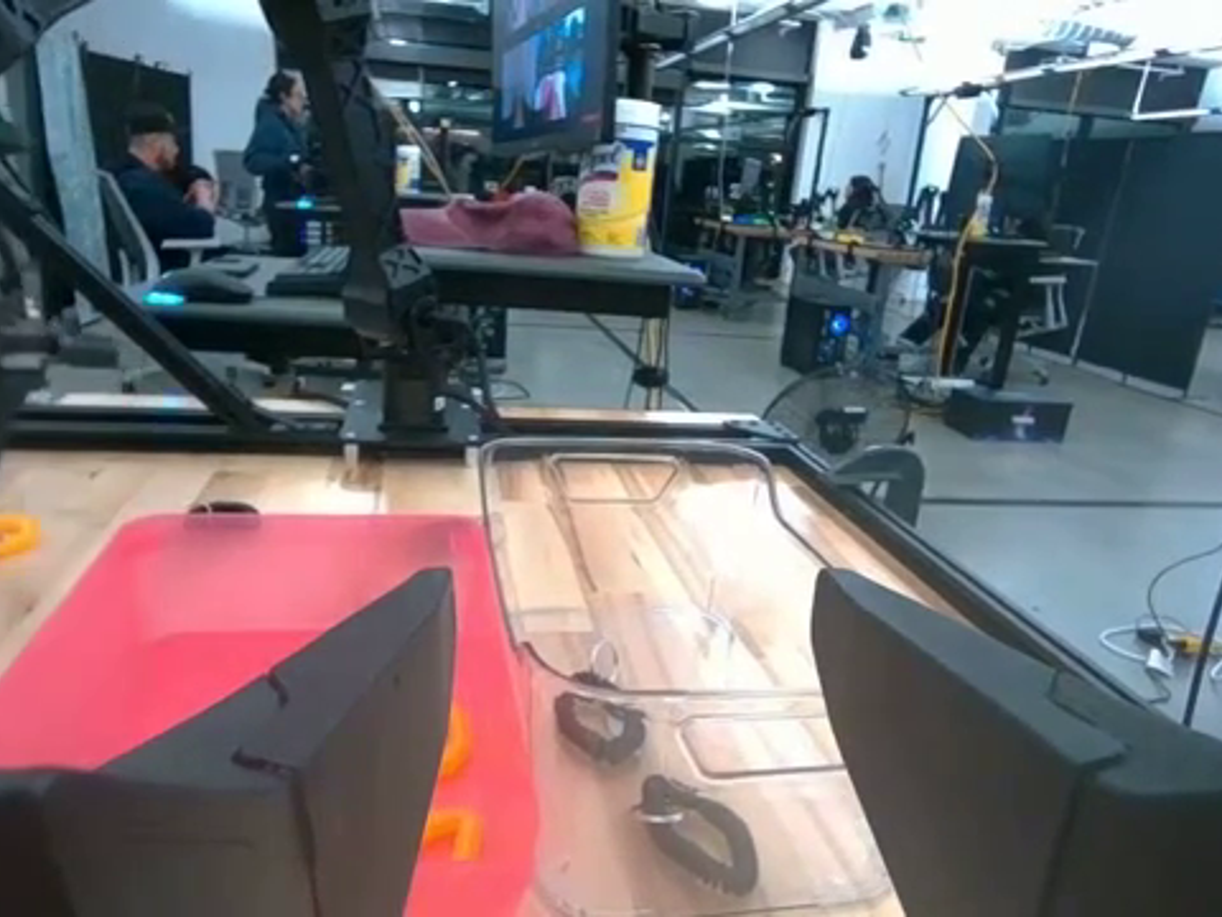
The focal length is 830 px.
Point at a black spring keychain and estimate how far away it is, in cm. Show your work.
Location: (668, 803)
Edges: (642, 793), (756, 874)
Size in the image = √((756 - 642)² + (874 - 793)²) = 140 px
Actual size ≈ 5.7 cm
Distance = focal length · actual size / size in the image = 830 · 5.7 / 140 = 33.8 cm
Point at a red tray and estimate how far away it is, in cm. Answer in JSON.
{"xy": [204, 599], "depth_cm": 44.4}
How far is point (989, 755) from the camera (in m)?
0.07
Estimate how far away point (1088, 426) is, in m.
4.28
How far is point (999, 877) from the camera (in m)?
0.07
